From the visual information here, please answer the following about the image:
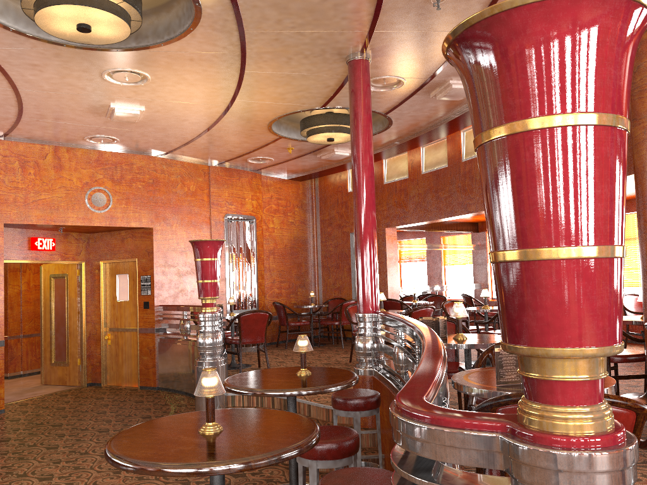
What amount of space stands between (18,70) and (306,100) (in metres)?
2.88

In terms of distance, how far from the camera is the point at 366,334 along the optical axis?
194 inches

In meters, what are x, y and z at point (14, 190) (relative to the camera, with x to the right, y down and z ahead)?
(-4.11, -0.80, 7.44)

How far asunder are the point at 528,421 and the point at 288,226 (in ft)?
32.6

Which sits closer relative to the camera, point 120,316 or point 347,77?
point 347,77

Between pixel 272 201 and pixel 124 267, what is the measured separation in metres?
3.02

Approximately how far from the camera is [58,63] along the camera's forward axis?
16.7ft

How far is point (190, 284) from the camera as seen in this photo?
29.5 feet

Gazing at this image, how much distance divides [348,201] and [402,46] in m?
5.92

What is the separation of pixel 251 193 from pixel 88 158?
2923 mm

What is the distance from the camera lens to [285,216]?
1085 centimetres

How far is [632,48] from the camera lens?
996 mm

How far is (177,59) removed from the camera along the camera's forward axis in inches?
200

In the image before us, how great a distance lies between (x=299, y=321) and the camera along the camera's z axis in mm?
9818

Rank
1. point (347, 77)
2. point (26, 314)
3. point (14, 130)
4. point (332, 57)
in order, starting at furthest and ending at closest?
point (26, 314) → point (14, 130) → point (347, 77) → point (332, 57)

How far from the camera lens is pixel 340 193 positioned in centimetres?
1099

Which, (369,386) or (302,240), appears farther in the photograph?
(302,240)

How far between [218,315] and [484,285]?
7.21 m

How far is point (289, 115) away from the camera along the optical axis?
22.6 feet

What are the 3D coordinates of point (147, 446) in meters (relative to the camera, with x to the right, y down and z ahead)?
(-0.66, 0.73, 2.09)

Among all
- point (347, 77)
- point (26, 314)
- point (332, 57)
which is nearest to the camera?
point (332, 57)

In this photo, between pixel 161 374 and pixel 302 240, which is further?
pixel 302 240

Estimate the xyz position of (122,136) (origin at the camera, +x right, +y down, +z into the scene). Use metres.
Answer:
(-2.73, -1.55, 7.59)
